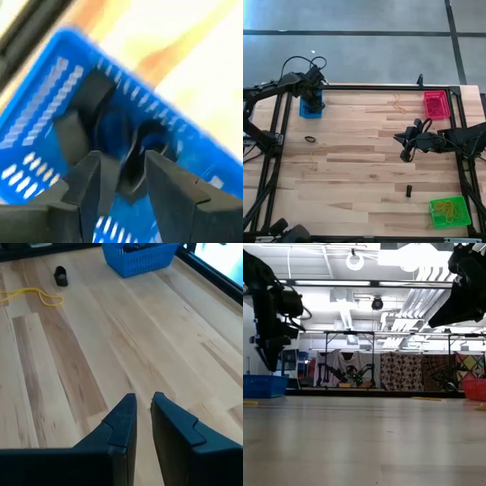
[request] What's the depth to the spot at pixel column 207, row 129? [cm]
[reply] 17.1 centimetres
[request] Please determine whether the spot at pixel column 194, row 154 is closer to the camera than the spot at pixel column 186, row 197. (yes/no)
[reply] no
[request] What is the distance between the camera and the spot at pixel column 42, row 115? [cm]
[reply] 16.2 centimetres
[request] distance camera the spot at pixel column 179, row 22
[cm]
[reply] 16.4 centimetres
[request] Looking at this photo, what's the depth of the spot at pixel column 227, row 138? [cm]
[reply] 17.0 centimetres
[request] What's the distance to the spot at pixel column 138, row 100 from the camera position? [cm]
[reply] 16.3 centimetres
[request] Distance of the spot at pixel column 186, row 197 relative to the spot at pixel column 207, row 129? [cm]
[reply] 11.6 centimetres
